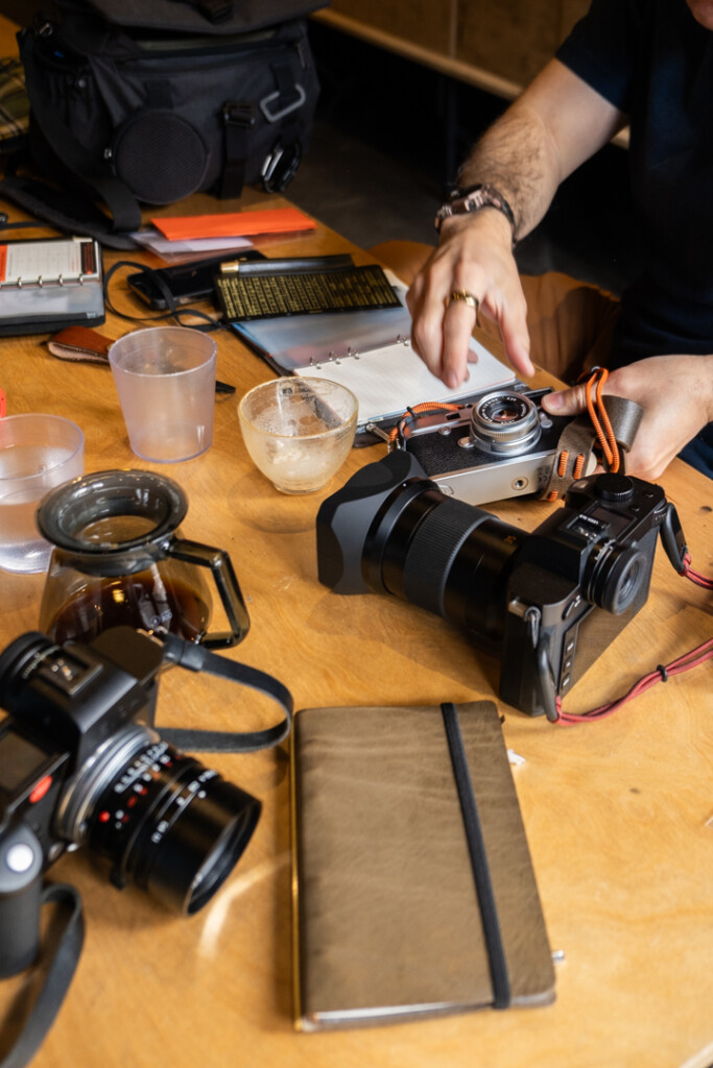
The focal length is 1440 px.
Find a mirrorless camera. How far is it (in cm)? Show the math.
Pixel: (502, 566)
Opposite edges: (316, 531), (647, 595)
Size in pixels = sqrt((647 - 316)^2 + (595 - 531)^2) = 337 px
True size ≈ 20.1 cm
Distance = focal length * true size / size in pixels = 1440 * 20.1 / 337 = 85.9 cm
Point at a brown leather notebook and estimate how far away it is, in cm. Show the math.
Pixel: (410, 868)
Opposite edges: (388, 707), (430, 1015)
Size in pixels = sqrt((430 - 388)^2 + (1015 - 707)^2) = 311 px
True size ≈ 16.2 cm
Distance = focal length * true size / size in pixels = 1440 * 16.2 / 311 = 75.0 cm
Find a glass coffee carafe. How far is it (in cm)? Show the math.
Pixel: (131, 563)
Opposite edges: (39, 509), (248, 627)
Size in pixels = sqrt((248 - 39)^2 + (627 - 509)^2) = 240 px
True size ≈ 14.0 cm
Distance = focal length * true size / size in pixels = 1440 * 14.0 / 240 = 84.0 cm
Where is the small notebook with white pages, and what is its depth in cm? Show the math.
Pixel: (369, 359)
Opposite edges: (234, 329), (515, 381)
Size in pixels = sqrt((515 - 234)^2 + (381 - 329)^2) = 286 px
True size ≈ 22.6 cm
Distance = focal length * true size / size in pixels = 1440 * 22.6 / 286 = 113.8 cm
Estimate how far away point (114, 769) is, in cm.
73.7
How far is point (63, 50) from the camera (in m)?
1.327
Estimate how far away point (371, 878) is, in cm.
74.6
